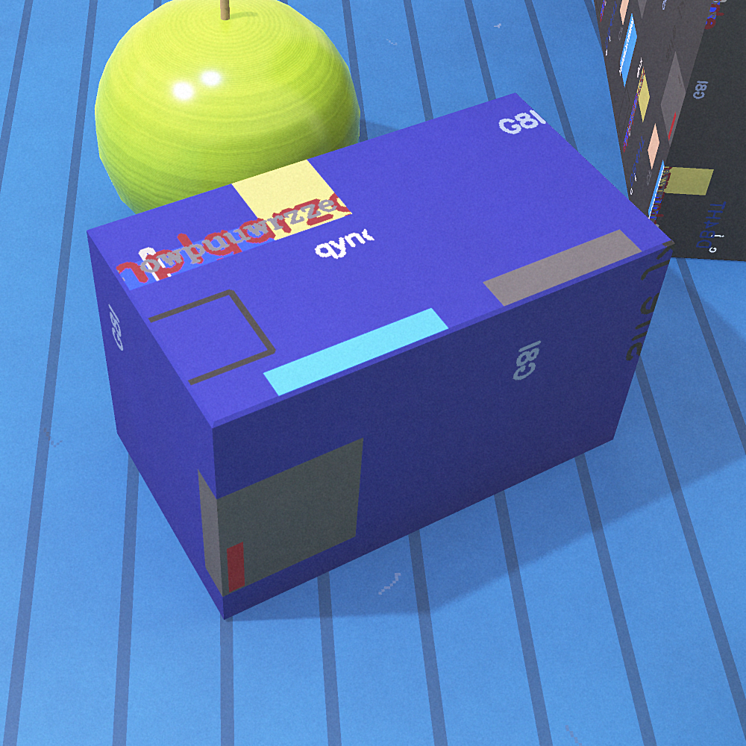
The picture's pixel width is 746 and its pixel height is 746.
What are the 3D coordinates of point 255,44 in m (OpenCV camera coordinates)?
(-0.031, -0.087, 0.334)

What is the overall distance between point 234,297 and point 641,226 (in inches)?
3.74

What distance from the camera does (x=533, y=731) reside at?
0.923ft

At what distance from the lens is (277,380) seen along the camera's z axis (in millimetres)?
250

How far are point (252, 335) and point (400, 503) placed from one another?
6.6 cm

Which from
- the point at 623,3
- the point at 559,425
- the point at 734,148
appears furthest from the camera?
the point at 623,3

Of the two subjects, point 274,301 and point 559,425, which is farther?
point 559,425

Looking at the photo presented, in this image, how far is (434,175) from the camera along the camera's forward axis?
0.29 metres

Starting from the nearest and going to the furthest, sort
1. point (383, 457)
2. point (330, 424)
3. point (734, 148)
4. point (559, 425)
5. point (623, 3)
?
point (330, 424)
point (383, 457)
point (559, 425)
point (734, 148)
point (623, 3)

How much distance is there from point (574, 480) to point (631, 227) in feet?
0.25

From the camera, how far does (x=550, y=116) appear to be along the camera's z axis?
43.4 cm

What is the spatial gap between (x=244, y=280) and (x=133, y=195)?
3.64 inches

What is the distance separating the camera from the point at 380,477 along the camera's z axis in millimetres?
288

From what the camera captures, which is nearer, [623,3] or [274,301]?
[274,301]

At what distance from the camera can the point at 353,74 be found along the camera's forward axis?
0.44 metres

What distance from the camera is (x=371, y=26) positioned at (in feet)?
1.53

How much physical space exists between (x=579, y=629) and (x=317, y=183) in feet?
0.40

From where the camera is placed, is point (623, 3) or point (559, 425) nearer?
point (559, 425)

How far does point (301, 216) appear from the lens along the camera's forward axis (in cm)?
28.3

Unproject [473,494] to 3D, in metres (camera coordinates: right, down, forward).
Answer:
(0.025, 0.031, 0.317)

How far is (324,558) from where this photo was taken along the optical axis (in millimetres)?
300

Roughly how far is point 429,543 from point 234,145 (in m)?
0.12

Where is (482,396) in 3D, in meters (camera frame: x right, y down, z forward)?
(0.025, 0.005, 0.287)
